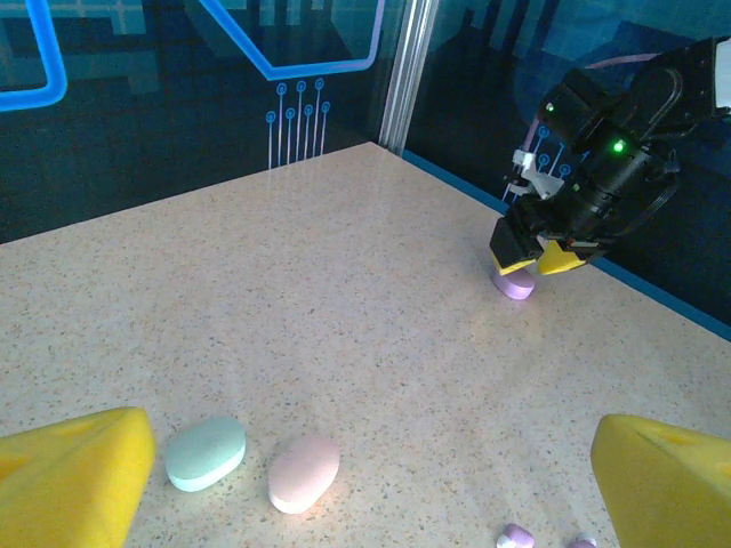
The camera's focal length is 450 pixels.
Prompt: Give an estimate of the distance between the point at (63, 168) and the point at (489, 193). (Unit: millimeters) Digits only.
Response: 636

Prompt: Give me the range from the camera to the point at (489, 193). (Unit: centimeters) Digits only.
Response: 79.3

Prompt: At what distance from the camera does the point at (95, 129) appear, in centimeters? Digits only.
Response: 49.9

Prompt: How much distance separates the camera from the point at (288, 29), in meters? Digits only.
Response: 0.608

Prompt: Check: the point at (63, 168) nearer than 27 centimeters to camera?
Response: No.

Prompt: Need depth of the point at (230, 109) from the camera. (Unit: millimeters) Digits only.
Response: 608

